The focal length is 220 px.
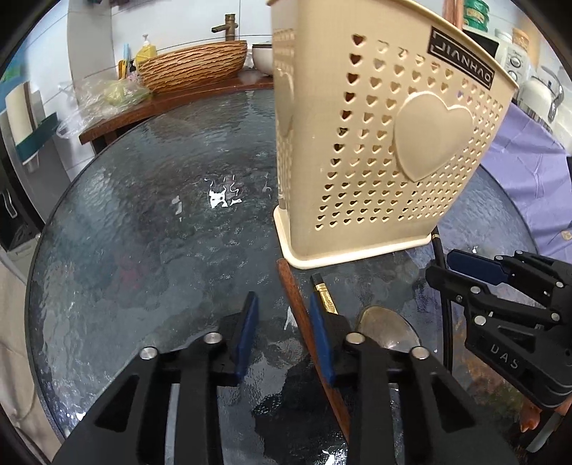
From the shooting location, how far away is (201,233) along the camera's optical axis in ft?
0.543

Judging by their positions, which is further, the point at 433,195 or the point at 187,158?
the point at 187,158

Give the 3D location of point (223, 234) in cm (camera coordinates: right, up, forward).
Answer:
(-4.8, 0.5, 16.6)

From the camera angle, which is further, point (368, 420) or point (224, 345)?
point (224, 345)

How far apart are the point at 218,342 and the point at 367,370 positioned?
5.4 centimetres

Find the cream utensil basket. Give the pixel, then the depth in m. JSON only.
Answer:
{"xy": [375, 143], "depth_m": 0.078}

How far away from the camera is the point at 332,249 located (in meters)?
0.141

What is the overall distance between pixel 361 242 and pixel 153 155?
28.7 cm

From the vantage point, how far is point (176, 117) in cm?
34.9

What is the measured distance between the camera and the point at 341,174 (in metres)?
0.090

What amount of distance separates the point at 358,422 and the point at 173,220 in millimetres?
189

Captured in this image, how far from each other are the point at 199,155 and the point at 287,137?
0.639 ft

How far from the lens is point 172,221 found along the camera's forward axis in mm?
173

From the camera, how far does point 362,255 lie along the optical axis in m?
0.150

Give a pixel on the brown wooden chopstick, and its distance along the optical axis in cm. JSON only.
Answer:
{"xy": [297, 308], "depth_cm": 12.9}

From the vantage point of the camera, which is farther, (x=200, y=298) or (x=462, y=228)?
(x=462, y=228)

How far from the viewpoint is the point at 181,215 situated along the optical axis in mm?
177

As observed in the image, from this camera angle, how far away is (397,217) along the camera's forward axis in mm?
126

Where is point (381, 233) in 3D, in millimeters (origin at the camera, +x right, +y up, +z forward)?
(65, 5, 137)
